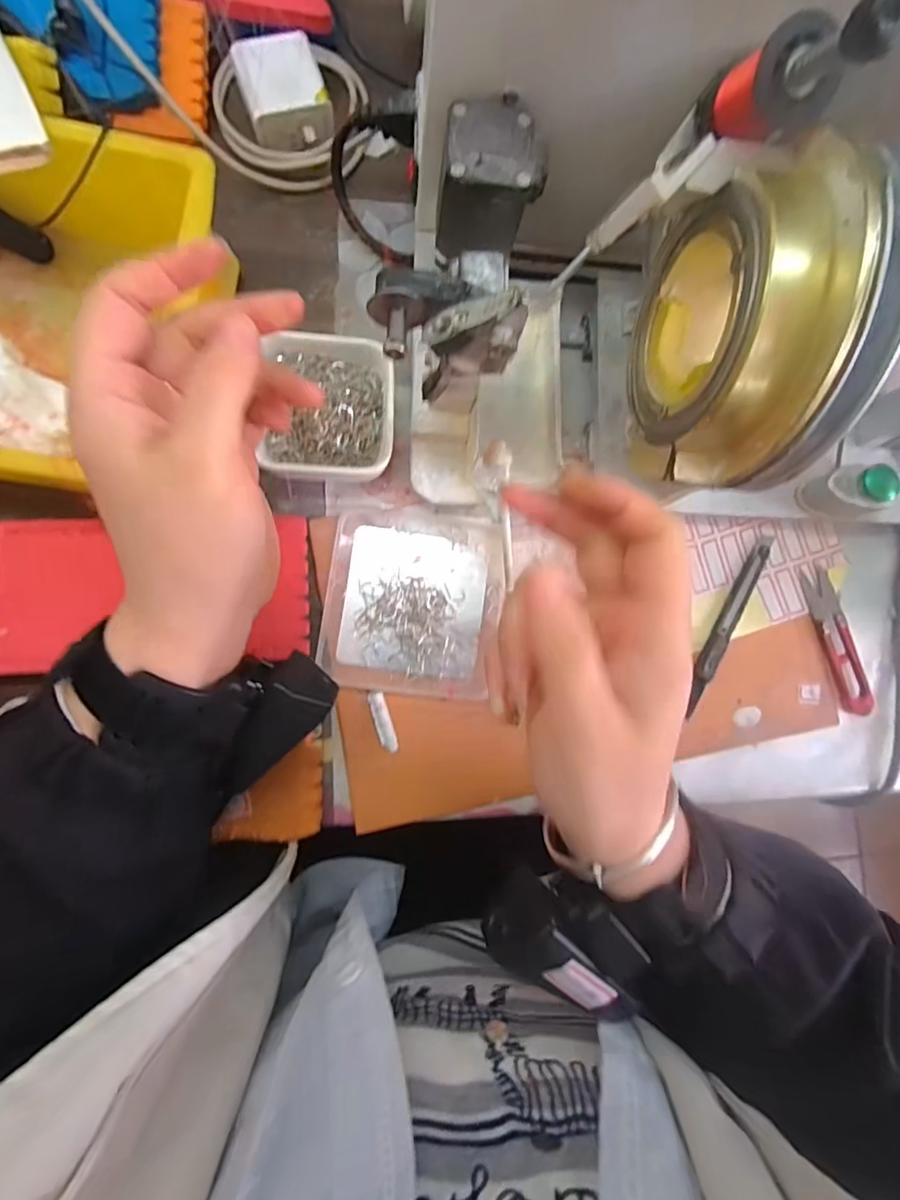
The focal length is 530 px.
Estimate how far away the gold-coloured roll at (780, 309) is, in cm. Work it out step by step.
Edges: (760, 169), (760, 489)
Real size parallel to the image plane ≈ 11.9 cm
Size in pixels = 489 − 169 = 320 px
Distance from the camera = focal length × real size ÷ size in pixels = 530 × 11.9 ÷ 320 = 19.7 cm
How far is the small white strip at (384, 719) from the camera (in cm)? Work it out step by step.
Edges: (374, 691), (392, 753)
Real size parallel to the image plane ≈ 3.8 cm
Size in pixels = √((392 − 374)² + (753 − 691)²) = 65 px
Distance from the camera = focal length × real size ÷ size in pixels = 530 × 3.8 ÷ 65 = 31.0 cm
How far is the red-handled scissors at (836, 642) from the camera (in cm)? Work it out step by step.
Edges: (814, 571), (863, 716)
Real size parallel to the image plane ≈ 10.3 cm
Size in pixels = √((863 − 814)² + (716 − 571)²) = 153 px
Distance from the camera = focal length × real size ÷ size in pixels = 530 × 10.3 ÷ 153 = 35.7 cm
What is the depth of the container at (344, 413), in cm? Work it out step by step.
Edges: (325, 333), (325, 481)
Real size parallel to the image plane ≈ 8.7 cm
Size in pixels = 481 − 333 = 148 px
Distance from the camera = focal length × real size ÷ size in pixels = 530 × 8.7 ÷ 148 = 31.2 cm
